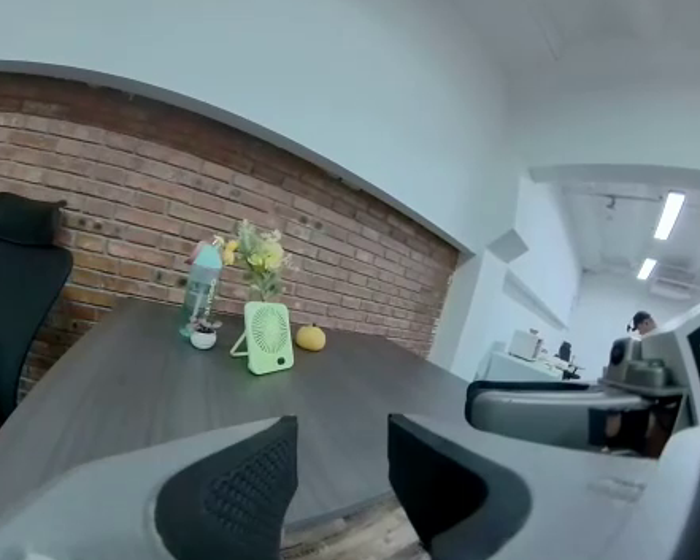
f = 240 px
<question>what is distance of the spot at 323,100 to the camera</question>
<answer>around 800 millimetres</answer>
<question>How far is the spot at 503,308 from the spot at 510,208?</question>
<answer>around 1257 millimetres</answer>
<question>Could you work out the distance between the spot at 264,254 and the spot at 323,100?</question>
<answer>around 645 millimetres</answer>
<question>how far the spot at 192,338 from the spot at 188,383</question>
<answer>around 162 millimetres</answer>
